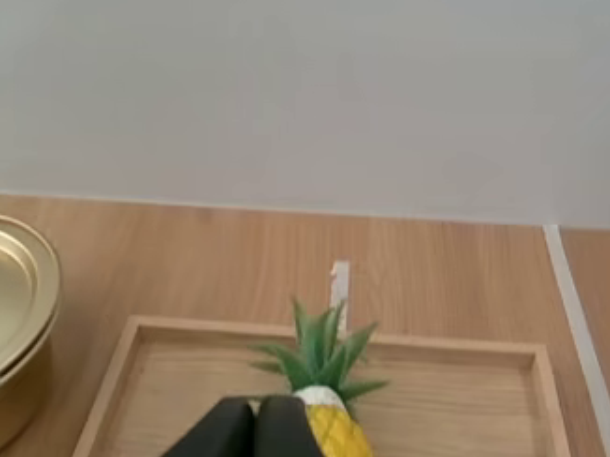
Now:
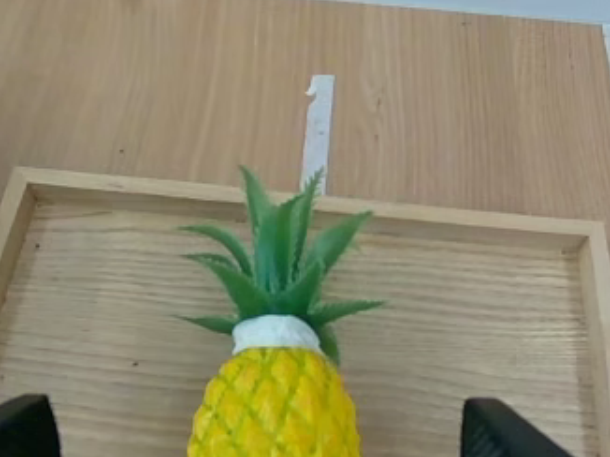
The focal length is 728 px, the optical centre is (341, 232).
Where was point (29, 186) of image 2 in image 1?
[139, 327]
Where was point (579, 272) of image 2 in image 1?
[531, 382]
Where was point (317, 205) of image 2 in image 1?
[341, 337]
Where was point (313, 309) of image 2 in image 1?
[342, 385]
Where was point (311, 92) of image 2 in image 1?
[333, 272]
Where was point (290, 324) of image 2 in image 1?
[327, 392]
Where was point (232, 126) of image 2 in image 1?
[278, 295]
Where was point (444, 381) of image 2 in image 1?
[437, 453]
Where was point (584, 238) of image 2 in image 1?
[532, 356]
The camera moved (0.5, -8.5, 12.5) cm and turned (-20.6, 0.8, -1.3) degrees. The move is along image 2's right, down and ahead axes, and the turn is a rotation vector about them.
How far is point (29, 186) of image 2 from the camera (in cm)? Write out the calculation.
In image 1: (139, 327)
Lens distortion: small
With the camera's turn undone = (139, 327) rotated by (20.6, -0.8, 1.3) degrees = (125, 57)
Shift in y = 57 − 186 = -129 px
Pixels from centre = 57 − 232 = -175 px
Depth = (focal length × move down − pixels from centre × move ahead) / shift = (728 × (-8.5) − (-175) × 12.5) / (-129) = (-6188 − (-2187.5)) / (-129) = -4000.5 / (-129) = 31.0 cm
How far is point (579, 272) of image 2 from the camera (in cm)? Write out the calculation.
In image 1: (531, 382)
Lens distortion: small
With the camera's turn undone = (531, 382) rotated by (20.6, -0.8, 1.3) degrees = (518, 121)
Shift in y = 121 − 272 = -151 px
Pixels from centre = 121 − 232 = -111 px
Depth = (focal length × move down − pixels from centre × move ahead) / shift = (728 × (-8.5) − (-111) × 12.5) / (-151) = (-6188 − (-1387.5)) / (-151) = -4800.5 / (-151) = 31.8 cm
